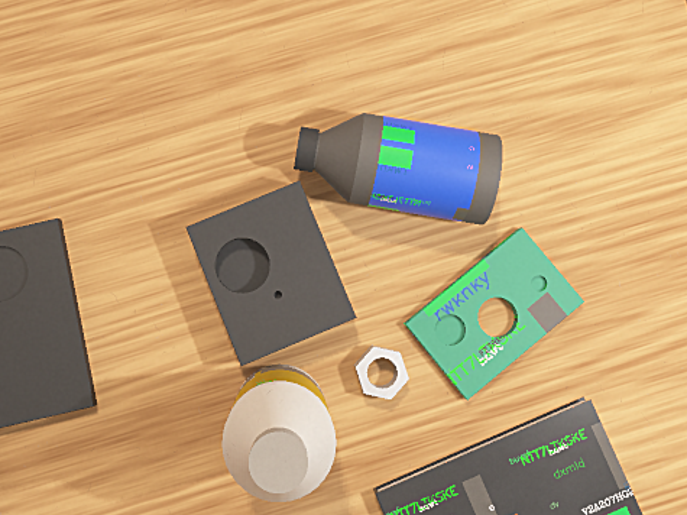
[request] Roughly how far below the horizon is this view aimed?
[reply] Around 86 degrees.
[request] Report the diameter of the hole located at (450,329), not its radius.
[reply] Around 22 mm.
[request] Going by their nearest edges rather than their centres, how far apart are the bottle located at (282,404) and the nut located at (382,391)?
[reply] Around 27 mm.
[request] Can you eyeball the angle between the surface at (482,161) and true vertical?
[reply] Around 78 degrees.
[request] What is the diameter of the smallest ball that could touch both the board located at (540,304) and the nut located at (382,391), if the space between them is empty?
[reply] Around 16 mm.
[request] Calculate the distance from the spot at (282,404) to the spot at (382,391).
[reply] Around 131 mm.
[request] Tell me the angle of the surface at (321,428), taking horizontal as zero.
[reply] Around 60 degrees.
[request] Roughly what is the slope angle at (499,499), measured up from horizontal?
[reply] Around 0 degrees.
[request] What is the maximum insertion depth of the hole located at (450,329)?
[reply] Around 4 mm.
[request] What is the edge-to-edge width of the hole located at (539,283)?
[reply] Around 11 mm.
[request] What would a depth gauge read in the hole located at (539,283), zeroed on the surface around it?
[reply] Around 4 mm.
